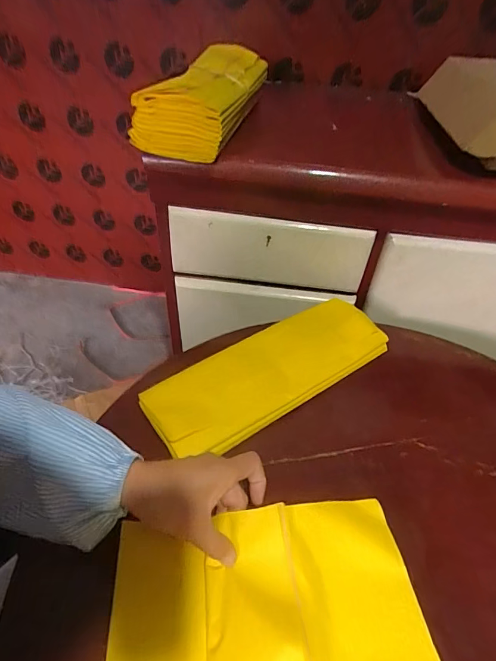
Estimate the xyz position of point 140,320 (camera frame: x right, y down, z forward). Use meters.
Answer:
(-0.369, -0.034, 1.333)

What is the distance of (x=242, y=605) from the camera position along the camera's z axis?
1.086ft

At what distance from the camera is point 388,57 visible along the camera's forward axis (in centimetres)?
94.8

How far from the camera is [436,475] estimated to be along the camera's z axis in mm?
466

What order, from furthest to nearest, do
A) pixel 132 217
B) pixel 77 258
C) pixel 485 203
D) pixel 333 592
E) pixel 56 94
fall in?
pixel 77 258 → pixel 132 217 → pixel 56 94 → pixel 485 203 → pixel 333 592

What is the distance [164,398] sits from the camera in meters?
0.478

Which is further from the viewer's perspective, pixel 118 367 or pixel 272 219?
pixel 118 367

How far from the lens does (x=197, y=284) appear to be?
2.352 feet

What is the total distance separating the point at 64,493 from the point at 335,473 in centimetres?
29.5

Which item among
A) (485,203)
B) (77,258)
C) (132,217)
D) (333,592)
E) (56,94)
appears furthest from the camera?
(77,258)

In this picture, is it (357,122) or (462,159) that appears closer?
(462,159)

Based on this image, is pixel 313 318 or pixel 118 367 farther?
pixel 118 367

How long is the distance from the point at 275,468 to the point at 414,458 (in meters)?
0.176

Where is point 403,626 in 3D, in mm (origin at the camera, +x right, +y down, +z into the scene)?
(130, 248, 324)

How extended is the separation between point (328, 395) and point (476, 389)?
8.67 inches

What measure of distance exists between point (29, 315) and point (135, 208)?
1.815 feet

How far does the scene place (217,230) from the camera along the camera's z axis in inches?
25.07

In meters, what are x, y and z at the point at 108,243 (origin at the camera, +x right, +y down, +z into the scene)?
(-0.473, -0.295, 1.307)

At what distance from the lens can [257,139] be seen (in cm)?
108.9

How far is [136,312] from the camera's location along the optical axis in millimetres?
1303

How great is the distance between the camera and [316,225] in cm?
60.9

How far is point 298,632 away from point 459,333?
0.599m

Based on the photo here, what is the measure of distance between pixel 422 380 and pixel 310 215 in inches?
11.78
